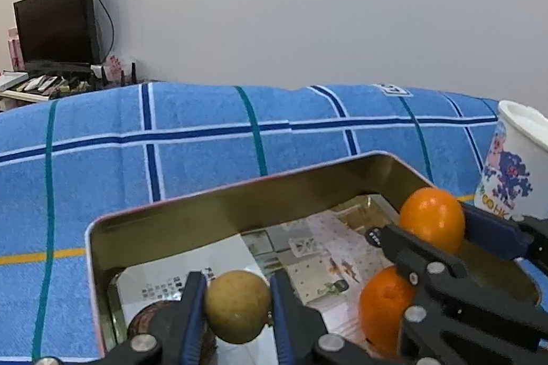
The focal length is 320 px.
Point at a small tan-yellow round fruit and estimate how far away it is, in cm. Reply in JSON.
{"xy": [236, 296], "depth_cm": 10.2}
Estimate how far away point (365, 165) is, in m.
0.213
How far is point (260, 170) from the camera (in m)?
0.233
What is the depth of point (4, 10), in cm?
165.9
